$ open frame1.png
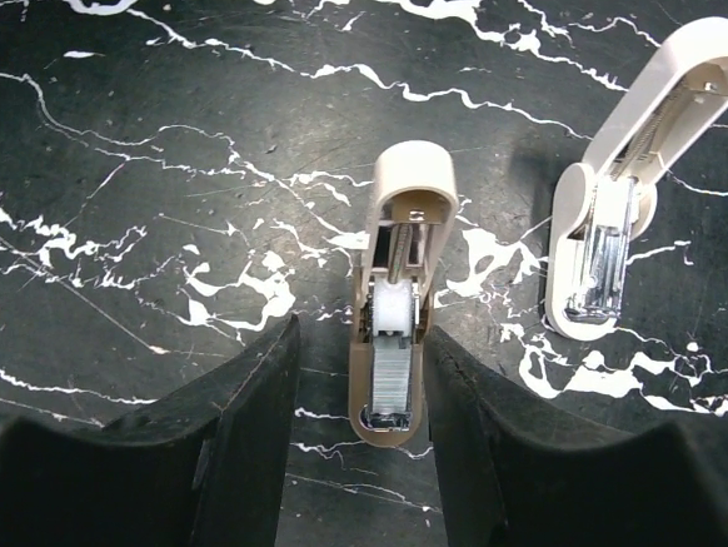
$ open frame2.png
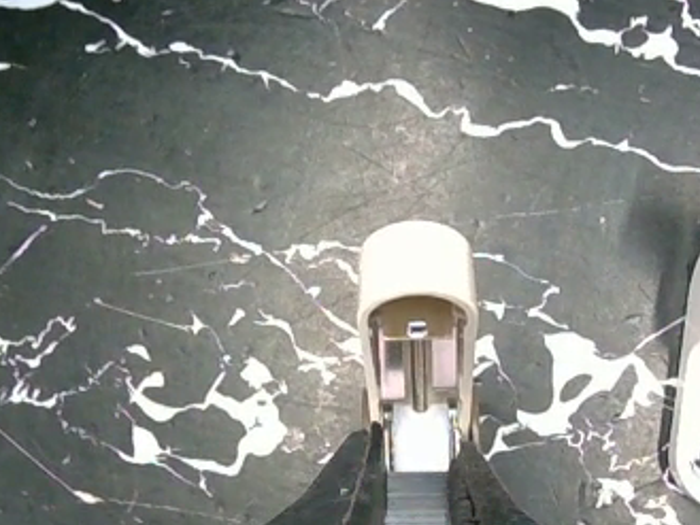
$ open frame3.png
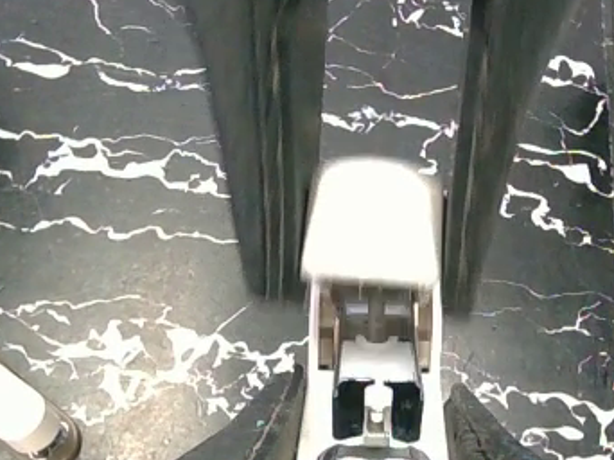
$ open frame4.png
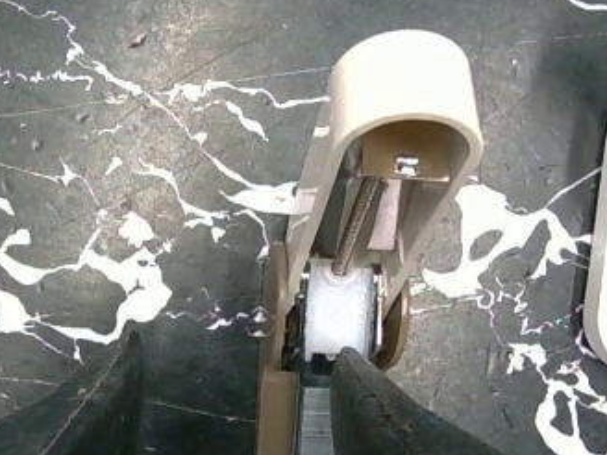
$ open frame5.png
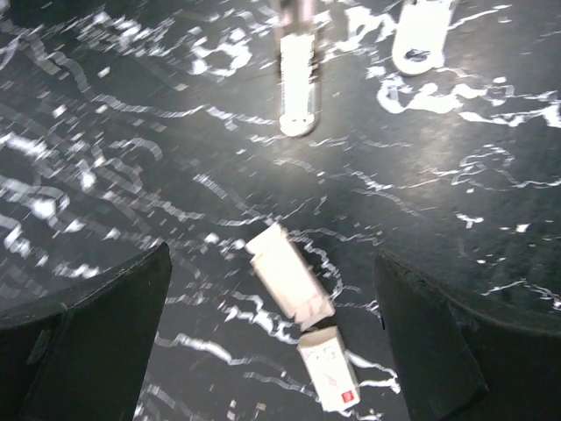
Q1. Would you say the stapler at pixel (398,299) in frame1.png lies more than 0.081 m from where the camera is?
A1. yes

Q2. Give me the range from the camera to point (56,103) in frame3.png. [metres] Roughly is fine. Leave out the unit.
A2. 0.40

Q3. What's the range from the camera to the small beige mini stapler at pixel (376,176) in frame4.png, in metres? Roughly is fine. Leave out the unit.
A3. 0.11

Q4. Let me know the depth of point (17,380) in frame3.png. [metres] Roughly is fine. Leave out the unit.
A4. 0.29

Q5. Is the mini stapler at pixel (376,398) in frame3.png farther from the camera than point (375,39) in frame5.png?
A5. no

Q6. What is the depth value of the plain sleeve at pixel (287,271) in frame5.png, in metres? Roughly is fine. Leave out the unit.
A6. 0.24

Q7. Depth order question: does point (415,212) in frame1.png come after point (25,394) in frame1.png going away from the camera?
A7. no

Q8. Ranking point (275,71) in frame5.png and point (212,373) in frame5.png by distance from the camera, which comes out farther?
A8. point (212,373) in frame5.png

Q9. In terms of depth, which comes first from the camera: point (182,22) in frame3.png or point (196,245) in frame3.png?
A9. point (196,245) in frame3.png

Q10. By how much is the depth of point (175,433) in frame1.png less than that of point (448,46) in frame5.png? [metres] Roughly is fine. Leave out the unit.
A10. 0.15

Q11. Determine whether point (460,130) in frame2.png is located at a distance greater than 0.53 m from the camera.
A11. no

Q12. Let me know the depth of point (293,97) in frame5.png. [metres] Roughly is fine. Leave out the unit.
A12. 0.22

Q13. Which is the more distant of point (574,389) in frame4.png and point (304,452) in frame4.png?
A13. point (574,389) in frame4.png

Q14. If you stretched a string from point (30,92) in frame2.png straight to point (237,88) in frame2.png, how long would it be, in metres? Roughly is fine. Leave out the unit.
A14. 0.05

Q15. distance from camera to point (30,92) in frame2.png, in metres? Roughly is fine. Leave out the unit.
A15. 0.23

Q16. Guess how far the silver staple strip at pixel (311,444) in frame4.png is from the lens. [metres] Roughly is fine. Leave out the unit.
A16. 0.15

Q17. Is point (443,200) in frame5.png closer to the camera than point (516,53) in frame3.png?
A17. no

